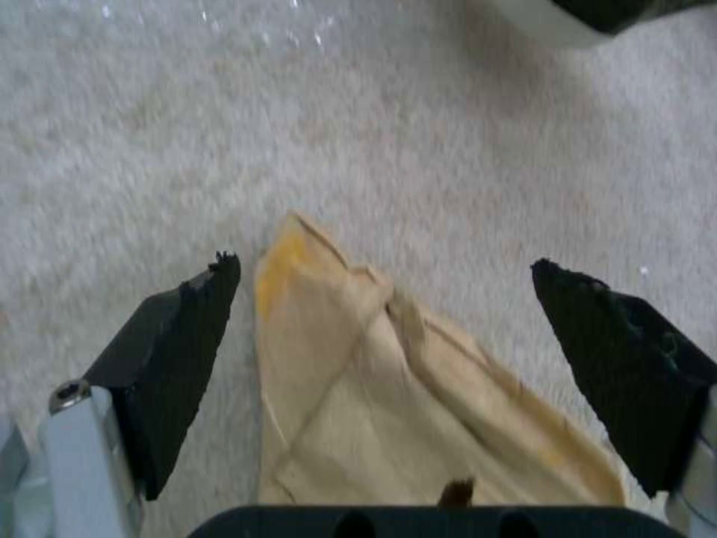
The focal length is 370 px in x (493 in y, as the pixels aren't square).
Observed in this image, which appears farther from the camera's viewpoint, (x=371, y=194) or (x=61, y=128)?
(x=371, y=194)

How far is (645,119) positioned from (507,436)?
0.43 metres

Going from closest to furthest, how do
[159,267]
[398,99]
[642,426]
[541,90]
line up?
[642,426], [159,267], [398,99], [541,90]

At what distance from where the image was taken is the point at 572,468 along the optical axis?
125 mm

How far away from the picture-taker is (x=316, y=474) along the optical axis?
129mm

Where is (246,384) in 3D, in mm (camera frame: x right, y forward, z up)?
(-46, 149, -35)

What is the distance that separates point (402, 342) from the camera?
0.12 m

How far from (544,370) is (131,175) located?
232 mm

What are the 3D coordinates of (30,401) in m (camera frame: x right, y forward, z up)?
(-0.109, 0.121, -0.033)

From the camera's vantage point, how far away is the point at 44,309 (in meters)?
0.13

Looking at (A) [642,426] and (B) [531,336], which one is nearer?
(A) [642,426]

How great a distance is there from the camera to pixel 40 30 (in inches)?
6.52

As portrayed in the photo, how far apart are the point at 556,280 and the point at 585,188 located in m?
0.24

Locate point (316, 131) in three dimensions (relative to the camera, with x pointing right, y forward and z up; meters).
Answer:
(-0.024, 0.210, 0.060)

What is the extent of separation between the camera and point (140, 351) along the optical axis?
0.07m

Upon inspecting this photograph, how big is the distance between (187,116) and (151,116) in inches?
0.61

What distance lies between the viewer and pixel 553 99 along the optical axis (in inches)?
13.39

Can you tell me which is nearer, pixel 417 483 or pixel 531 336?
pixel 417 483

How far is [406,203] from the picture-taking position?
0.22 meters

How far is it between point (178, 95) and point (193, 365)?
13.2 cm

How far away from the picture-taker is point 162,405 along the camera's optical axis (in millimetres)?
78

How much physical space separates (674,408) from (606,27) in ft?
0.76

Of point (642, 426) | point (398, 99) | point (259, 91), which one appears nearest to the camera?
point (642, 426)
